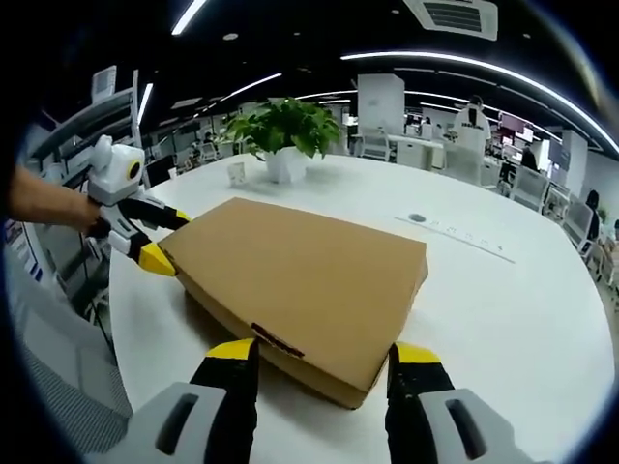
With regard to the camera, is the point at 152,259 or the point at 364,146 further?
the point at 364,146

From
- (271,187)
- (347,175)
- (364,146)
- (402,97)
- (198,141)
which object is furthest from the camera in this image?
(198,141)

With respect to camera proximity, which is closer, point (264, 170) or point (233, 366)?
point (233, 366)

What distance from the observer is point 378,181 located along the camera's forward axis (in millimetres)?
661

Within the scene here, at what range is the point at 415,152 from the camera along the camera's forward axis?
2.531 meters

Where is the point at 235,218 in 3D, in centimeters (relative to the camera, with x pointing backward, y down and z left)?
(-23.3, -3.6, 10.4)

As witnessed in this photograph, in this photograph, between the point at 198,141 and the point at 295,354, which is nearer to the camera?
the point at 295,354

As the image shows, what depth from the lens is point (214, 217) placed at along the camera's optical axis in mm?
249

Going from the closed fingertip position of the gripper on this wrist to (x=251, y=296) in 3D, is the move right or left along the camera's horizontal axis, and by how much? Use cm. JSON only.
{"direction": "left", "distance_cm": 5.9}

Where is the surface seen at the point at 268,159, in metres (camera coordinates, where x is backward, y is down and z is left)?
(-0.632, -0.305, 0.176)

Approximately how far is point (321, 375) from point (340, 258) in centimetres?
9.0

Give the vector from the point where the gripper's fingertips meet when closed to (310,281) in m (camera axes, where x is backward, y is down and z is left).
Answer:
(-0.014, -0.032, 0.018)

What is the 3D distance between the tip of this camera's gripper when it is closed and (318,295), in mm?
28

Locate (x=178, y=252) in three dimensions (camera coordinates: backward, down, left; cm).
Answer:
(-19.1, 0.5, 16.1)

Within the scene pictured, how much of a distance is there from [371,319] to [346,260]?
0.056 meters

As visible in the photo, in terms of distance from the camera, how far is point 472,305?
218 millimetres

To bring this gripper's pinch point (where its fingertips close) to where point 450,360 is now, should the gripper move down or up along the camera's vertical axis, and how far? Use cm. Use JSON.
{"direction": "down", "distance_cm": 6.5}

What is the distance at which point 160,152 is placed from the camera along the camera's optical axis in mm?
4211

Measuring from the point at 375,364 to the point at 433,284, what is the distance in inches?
8.54

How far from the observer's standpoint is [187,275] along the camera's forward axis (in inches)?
6.46

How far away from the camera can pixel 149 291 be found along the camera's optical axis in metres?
0.259

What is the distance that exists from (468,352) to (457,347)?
0.64 inches

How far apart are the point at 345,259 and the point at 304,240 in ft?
0.149

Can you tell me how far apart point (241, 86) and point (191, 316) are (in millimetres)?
6499

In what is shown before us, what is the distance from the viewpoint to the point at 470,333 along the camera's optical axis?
185mm

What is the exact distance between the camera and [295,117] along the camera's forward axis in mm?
526

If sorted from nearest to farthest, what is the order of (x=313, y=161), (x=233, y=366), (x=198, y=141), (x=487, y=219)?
(x=233, y=366) → (x=487, y=219) → (x=313, y=161) → (x=198, y=141)
